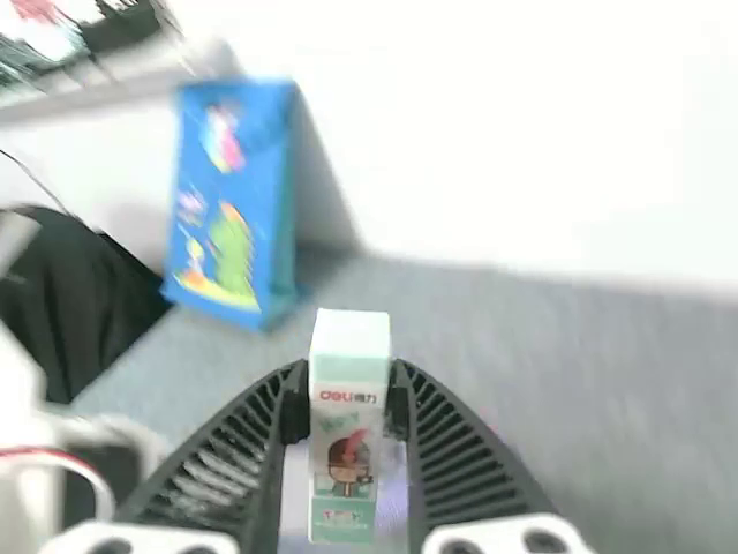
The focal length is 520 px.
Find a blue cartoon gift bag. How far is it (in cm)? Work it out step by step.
Position in the image: (232, 242)
Edges: (229, 81), (229, 319)
Span in pixels = 319 − 81 = 238 px
True span ≈ 27.2 cm
Depth = focal length × true span / span in pixels = 520 × 27.2 / 238 = 59.4 cm
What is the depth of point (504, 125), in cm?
45.4
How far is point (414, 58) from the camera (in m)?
0.461
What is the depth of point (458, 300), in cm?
53.3
